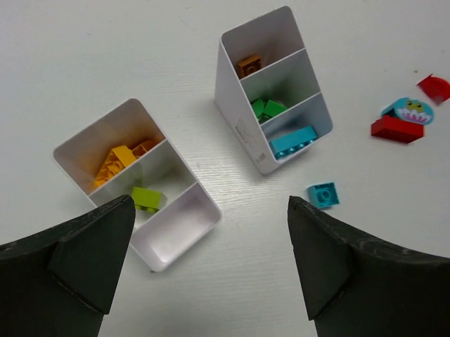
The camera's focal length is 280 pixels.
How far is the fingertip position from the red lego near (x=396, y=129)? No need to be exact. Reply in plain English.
The straight-line distance between the gripper tips and the red lego near (x=396, y=129) is 0.37 meters.
